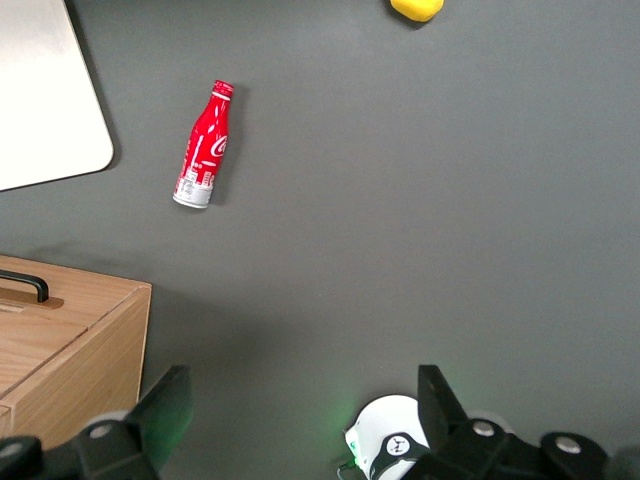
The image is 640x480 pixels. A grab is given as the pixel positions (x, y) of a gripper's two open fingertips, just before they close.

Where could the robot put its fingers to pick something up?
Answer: [[186, 137], [231, 153]]

